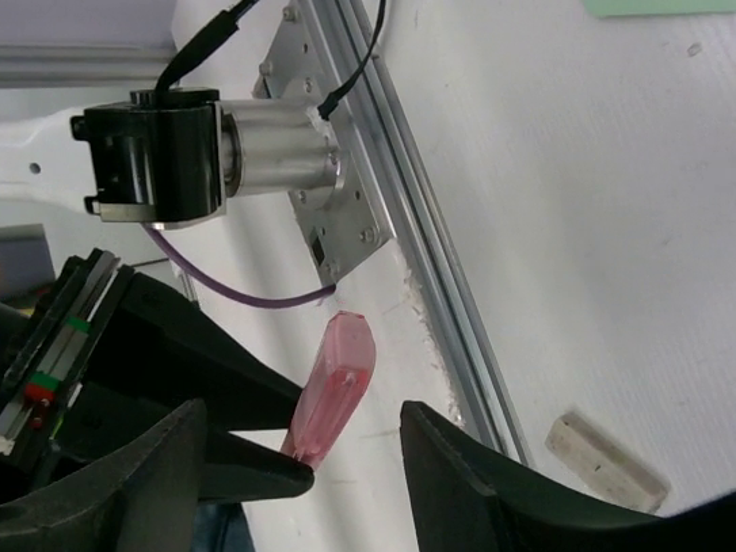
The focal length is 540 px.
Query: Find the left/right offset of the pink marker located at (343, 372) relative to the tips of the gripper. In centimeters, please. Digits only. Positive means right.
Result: +1.1
